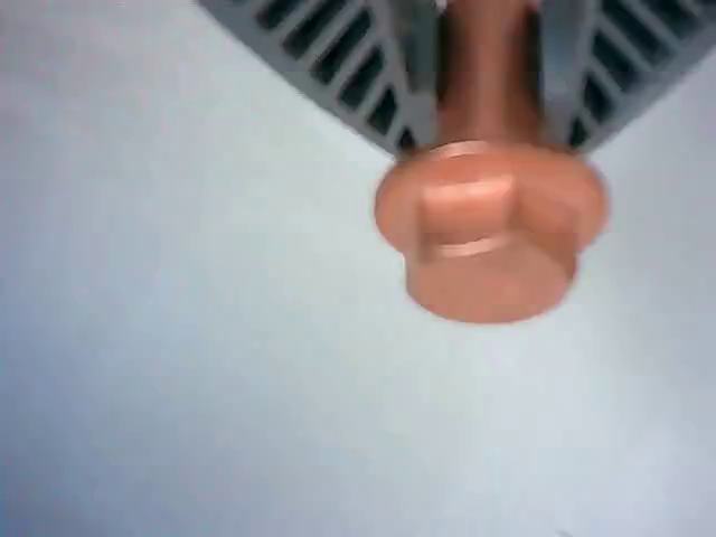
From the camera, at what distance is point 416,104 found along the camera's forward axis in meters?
0.069

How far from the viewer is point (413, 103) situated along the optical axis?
6.8 cm

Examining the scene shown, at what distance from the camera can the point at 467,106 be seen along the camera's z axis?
0.071 metres

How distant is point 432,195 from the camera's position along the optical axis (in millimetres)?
72

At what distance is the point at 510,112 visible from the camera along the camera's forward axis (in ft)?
0.231

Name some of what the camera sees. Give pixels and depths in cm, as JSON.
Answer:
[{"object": "copper bolt", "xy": [491, 229], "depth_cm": 7.0}]

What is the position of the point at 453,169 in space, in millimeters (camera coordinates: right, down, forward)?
(15, -13, 70)

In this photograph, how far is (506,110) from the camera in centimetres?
7.0

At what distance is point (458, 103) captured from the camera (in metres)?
0.072

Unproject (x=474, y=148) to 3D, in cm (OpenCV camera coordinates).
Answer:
(1.7, -1.5, 6.9)

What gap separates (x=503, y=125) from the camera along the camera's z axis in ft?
0.227
